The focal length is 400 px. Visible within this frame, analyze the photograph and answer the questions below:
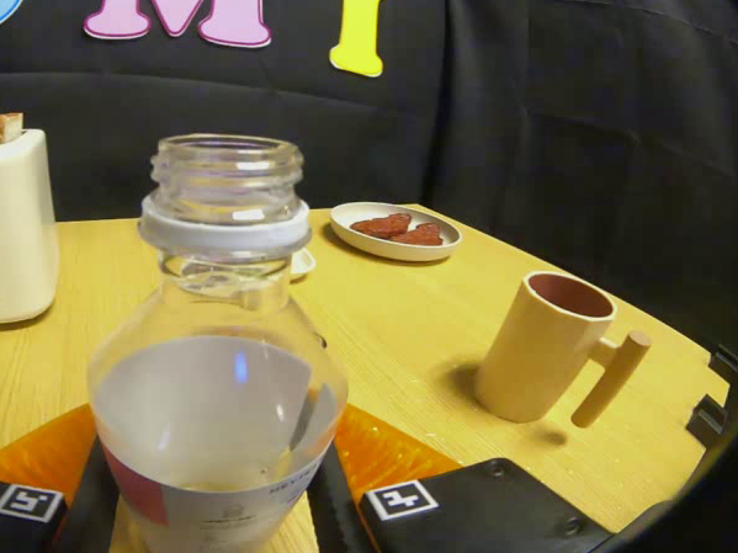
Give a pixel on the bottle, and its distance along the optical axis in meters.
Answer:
(216, 388), 0.076 meters

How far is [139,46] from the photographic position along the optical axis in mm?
462

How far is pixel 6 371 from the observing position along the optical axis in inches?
7.15

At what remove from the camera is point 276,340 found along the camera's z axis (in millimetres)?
85

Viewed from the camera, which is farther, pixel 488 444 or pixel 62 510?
pixel 488 444

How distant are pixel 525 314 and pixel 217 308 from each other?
8.64 inches

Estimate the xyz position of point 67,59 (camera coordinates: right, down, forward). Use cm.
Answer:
(-42.3, -37.9, 39.2)

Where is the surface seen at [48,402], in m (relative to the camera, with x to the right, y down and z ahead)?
(-0.180, 0.097, 0.176)

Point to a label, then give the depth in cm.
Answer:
[222, 519], 8.4 cm

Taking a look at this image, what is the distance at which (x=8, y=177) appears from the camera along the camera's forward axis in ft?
0.59

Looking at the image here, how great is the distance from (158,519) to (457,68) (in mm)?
1214

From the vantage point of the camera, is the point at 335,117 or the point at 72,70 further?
the point at 335,117

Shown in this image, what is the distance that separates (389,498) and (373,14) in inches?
39.31

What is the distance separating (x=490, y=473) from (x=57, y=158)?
67.5 cm

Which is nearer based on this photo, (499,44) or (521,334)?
(521,334)

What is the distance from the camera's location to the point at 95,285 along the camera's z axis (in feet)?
1.04

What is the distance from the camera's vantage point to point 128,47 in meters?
0.45

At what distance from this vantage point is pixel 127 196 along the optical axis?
1.856 ft

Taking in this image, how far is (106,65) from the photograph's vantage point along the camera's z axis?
0.44 m
